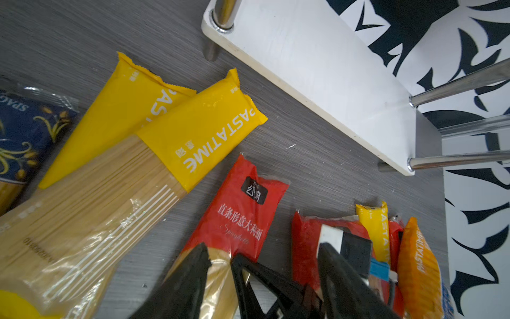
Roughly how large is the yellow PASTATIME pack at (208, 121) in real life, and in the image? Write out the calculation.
Physical span ≈ 13.5 cm
Endpoints: (162, 162), (242, 92)
Apparent span = √((242 - 162)² + (162 - 92)²) = 106 px
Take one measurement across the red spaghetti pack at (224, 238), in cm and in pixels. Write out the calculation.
Physical span ≈ 8.0 cm
Endpoints: (199, 223), (257, 258)
Apparent span = √((257 - 199)² + (258 - 223)²) = 68 px
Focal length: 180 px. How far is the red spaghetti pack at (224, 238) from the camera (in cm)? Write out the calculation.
Distance from the camera = focal length · physical span / apparent span = 180 · 8.0 / 68 = 21.2 cm
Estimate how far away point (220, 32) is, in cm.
21.3
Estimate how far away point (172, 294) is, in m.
0.062
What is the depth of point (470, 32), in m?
0.430
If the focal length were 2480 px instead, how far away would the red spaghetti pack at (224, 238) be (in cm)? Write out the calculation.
Distance from the camera = focal length · physical span / apparent span = 2480 · 8.0 / 68 = 291.8 cm
